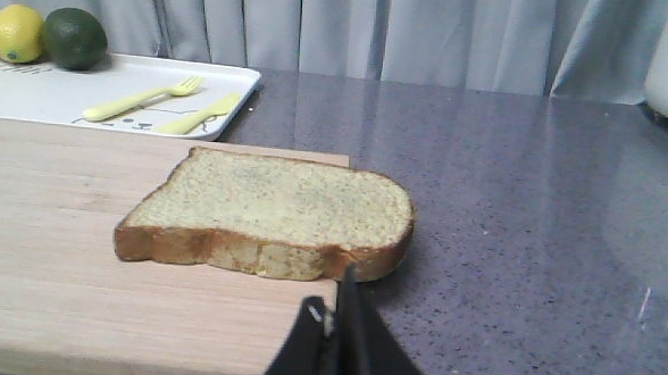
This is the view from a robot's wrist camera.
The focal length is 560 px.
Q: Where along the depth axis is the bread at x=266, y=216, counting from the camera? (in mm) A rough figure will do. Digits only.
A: 286
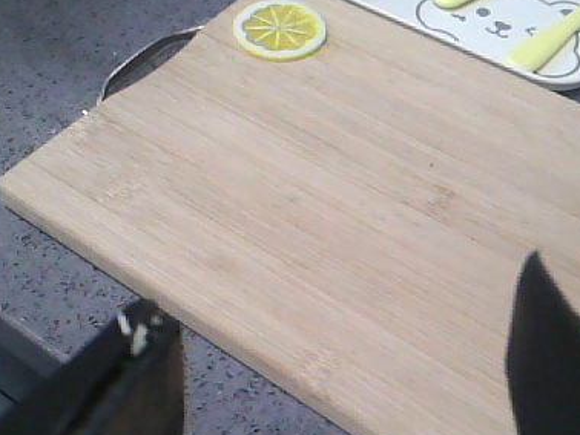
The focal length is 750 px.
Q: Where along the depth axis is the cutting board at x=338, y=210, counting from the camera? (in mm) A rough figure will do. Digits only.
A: 375
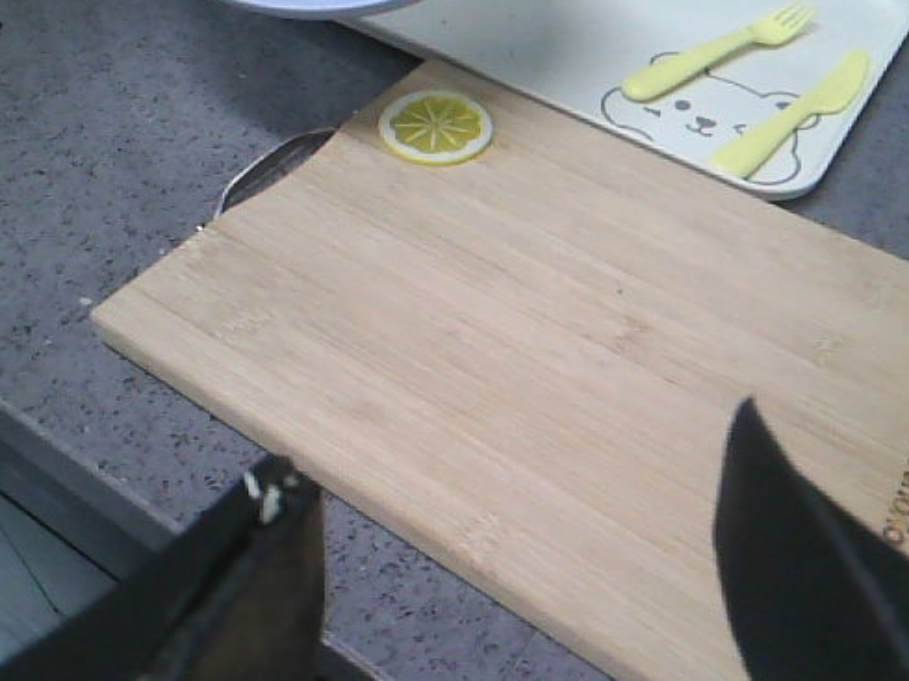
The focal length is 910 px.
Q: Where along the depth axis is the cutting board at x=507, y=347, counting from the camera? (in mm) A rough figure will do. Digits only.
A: 374
